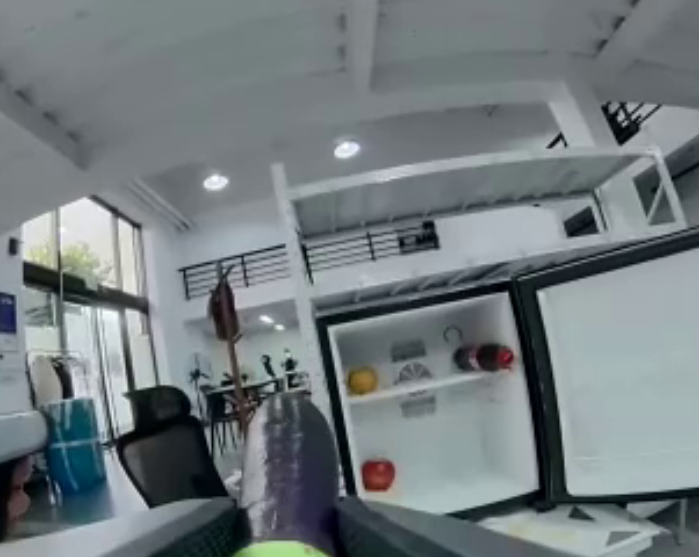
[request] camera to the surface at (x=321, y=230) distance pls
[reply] 191.0 centimeters.
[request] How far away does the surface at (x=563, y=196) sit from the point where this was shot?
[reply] 208.3 centimeters.
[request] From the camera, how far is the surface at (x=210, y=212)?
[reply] 699.5 centimeters.
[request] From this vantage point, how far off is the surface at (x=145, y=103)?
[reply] 183.1 centimeters.
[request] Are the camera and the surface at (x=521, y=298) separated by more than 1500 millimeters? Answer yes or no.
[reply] No.
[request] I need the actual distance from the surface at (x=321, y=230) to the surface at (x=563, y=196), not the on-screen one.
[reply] 151.8 centimeters.
